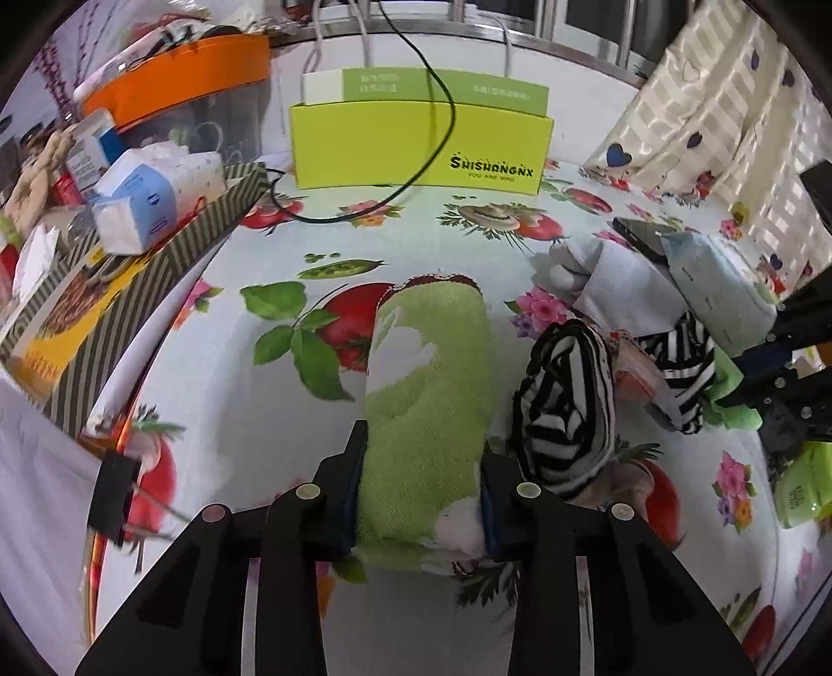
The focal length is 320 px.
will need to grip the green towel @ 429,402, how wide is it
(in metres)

0.04 metres.

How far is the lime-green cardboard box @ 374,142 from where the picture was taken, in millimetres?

265 millimetres.

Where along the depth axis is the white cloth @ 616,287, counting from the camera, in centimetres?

15 centimetres.

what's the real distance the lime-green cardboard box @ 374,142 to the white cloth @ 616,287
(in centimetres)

25 centimetres.

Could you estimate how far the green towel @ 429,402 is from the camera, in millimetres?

93 millimetres.

